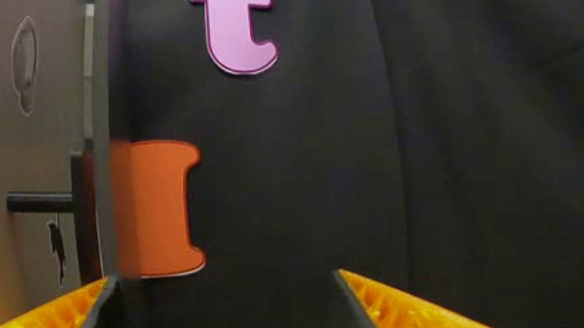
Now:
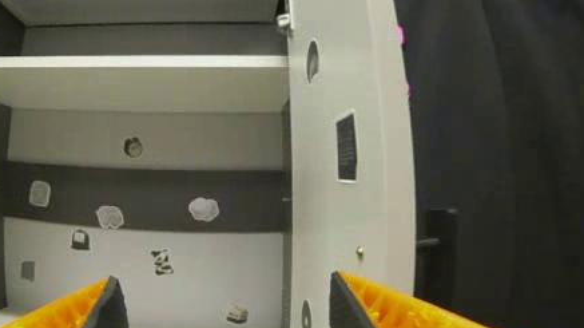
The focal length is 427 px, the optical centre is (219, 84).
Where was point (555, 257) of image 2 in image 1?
[450, 229]
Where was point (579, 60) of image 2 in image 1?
[464, 20]
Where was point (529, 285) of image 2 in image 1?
[426, 259]
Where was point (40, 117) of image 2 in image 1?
out of view
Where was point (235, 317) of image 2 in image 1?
hidden
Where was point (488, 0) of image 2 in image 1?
out of view
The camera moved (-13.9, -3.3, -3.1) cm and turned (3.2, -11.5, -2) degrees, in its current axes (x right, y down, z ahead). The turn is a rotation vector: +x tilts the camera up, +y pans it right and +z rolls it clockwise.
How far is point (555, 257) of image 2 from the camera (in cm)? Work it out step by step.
Match in image 1: (450, 229)
Lens distortion: too large to triangulate
Estimated depth ≈ 68.7 cm
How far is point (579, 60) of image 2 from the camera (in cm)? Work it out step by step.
Match in image 1: (464, 20)
Lens distortion: too large to triangulate
Estimated depth ≈ 73.4 cm
